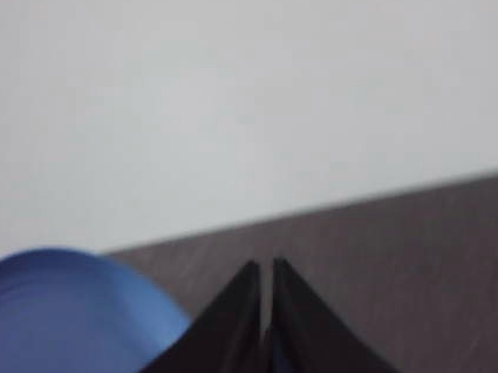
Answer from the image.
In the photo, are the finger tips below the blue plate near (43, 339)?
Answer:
nope
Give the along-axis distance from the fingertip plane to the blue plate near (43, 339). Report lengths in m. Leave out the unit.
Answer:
0.169
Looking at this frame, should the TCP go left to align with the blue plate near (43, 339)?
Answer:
yep
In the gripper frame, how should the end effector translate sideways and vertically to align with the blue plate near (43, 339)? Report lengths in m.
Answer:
left: 0.141, down: 0.163
